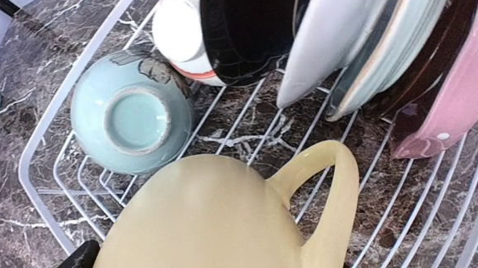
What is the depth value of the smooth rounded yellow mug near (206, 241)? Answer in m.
About 0.062 m from the camera.
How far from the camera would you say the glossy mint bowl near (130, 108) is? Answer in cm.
Close to 20.9 cm.
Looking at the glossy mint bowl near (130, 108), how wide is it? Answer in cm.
I'd put it at 10.7 cm.
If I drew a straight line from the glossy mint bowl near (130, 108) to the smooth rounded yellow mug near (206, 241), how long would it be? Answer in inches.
6.3 in
